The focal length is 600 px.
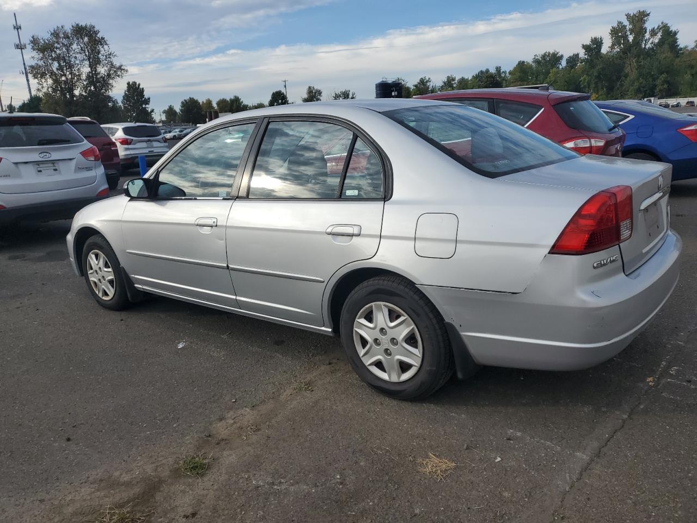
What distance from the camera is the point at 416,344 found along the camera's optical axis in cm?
314

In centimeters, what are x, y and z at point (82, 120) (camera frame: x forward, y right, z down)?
(1438, -638, -338)

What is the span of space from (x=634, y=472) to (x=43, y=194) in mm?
7265

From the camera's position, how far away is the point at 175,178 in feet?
14.4

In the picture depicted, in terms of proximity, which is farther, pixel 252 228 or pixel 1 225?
pixel 1 225

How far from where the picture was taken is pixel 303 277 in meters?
3.51

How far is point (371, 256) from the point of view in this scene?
315cm

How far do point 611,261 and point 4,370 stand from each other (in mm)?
3875

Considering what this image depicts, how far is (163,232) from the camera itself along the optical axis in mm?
4320

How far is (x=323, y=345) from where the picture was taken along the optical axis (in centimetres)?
423

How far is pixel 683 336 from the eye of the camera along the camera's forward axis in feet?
12.7

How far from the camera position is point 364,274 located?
3.33 meters

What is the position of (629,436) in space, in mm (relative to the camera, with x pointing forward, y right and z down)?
(2828, 1326, 823)

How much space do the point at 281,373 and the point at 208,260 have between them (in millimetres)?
918

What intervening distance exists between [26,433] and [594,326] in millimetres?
2964

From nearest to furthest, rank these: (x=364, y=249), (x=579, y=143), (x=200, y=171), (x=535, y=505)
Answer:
(x=535, y=505)
(x=364, y=249)
(x=200, y=171)
(x=579, y=143)

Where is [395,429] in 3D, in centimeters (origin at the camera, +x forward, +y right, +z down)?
(305, 24, 85)

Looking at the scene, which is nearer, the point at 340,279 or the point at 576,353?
the point at 576,353

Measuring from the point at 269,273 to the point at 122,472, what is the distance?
4.55 ft

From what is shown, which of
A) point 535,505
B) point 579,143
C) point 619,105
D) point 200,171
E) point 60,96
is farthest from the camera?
point 60,96

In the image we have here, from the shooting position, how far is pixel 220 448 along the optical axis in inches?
117

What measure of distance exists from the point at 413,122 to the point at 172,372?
219 centimetres

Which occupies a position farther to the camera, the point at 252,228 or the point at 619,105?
the point at 619,105
